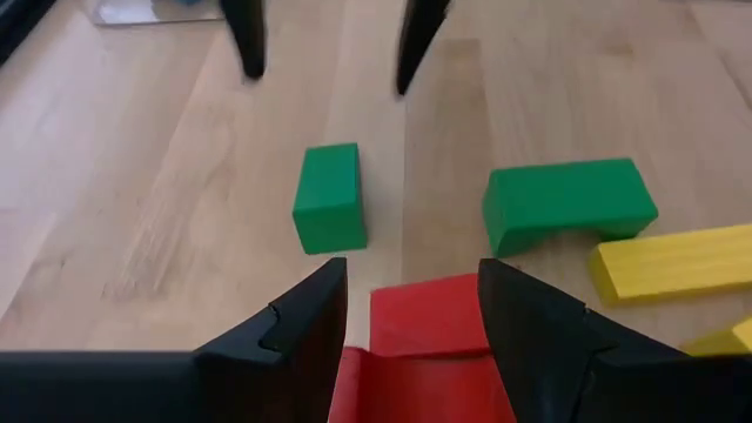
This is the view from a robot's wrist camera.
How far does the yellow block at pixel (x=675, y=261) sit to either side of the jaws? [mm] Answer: right 109 mm
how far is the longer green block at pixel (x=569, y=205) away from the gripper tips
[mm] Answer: 83 mm
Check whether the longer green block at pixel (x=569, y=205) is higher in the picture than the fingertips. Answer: yes
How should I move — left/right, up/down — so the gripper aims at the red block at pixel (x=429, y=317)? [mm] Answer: right 10 mm / down 34 mm
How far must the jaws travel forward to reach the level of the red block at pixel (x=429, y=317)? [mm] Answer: 31 mm
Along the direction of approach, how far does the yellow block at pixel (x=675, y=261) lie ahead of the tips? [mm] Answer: 41 mm
